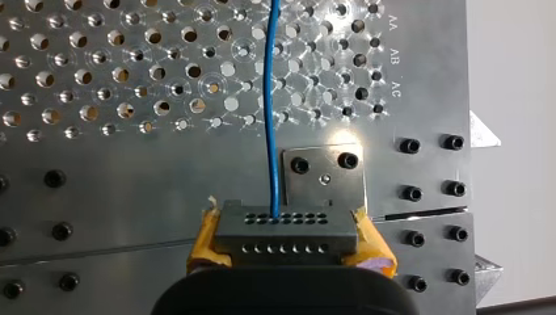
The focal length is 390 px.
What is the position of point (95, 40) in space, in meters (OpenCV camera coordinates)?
(-0.102, -0.071, 0.219)

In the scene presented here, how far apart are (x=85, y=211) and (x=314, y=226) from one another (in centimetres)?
16.3

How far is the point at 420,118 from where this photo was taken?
0.251 m

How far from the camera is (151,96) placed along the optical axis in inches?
8.90

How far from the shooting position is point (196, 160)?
0.233 m

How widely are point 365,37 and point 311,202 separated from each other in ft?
0.347

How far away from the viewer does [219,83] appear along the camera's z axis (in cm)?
23.1

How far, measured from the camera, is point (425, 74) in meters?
0.249

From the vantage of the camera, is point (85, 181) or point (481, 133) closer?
point (85, 181)

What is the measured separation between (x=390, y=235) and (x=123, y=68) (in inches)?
7.49

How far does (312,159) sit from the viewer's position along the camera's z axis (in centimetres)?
23.9

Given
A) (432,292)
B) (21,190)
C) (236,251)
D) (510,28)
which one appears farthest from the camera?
(510,28)

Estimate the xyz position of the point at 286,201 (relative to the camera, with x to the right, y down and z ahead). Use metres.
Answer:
(0.004, 0.020, 0.243)

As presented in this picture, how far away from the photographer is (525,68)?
0.967 ft

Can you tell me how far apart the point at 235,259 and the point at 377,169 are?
6.09 inches

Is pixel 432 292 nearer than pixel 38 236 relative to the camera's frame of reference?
No

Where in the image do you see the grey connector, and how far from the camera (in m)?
[285, 231], 0.115 m

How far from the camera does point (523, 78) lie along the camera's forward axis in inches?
11.64
